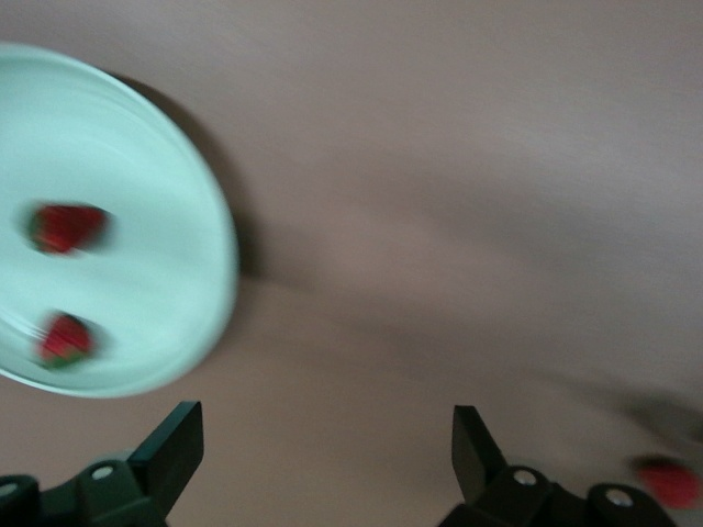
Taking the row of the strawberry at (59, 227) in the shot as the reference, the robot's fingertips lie below it.
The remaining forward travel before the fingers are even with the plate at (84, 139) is 0.076 m.
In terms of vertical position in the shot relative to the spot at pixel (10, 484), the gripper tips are further up.
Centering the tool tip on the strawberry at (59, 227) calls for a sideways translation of 0.151 m to the left.
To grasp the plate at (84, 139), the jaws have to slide left.
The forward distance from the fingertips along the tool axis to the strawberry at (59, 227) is 0.073 m.
